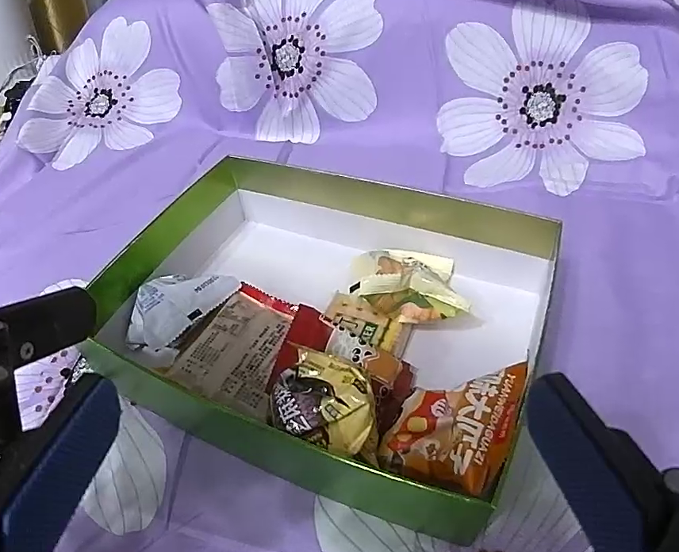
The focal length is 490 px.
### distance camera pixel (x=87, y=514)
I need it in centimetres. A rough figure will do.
24

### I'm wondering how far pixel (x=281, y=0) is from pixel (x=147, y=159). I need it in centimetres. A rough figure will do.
24

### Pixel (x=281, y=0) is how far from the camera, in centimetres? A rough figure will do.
50

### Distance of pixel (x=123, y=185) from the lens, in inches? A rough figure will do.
19

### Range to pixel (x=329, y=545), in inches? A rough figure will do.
9

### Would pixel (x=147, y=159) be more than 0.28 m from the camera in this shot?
Yes.

